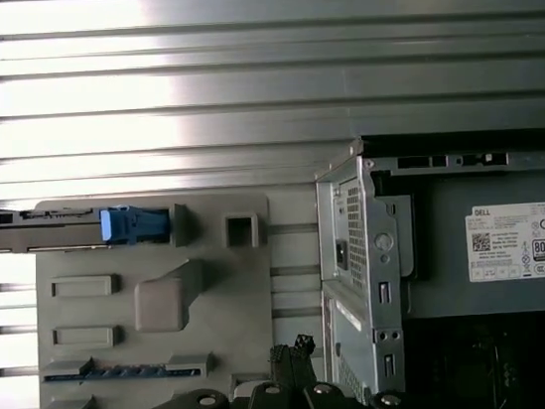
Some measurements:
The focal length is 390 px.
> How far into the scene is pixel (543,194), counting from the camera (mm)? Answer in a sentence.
The camera is separated from pixel (543,194) by 224 mm.
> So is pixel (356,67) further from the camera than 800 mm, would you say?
no
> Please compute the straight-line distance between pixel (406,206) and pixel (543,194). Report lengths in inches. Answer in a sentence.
From pixel (406,206) to pixel (543,194) it is 3 in.
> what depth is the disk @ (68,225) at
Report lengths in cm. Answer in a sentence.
From the lens, the disk @ (68,225) is about 22 cm away.
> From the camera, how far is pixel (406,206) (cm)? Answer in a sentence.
Pixel (406,206) appears at a camera distance of 21 cm.
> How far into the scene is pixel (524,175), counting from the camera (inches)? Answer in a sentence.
The range from the camera to pixel (524,175) is 9 in.
